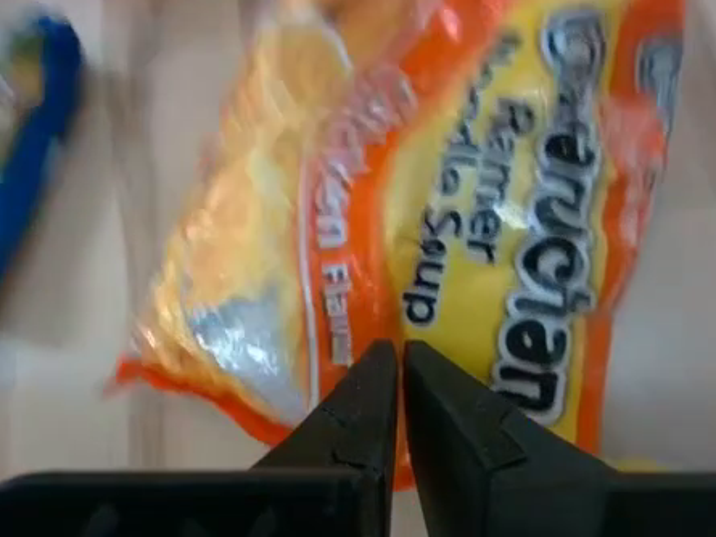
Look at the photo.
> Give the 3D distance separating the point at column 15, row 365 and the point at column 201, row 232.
3.7 inches
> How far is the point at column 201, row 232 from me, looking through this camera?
5.0 inches
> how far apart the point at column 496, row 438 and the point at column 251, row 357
2.5 inches
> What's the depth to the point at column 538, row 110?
4.1 inches
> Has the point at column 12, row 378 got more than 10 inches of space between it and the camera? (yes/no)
no
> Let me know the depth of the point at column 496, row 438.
2.6 inches
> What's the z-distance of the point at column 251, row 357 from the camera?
4.5 inches
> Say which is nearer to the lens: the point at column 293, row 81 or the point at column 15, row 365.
the point at column 293, row 81
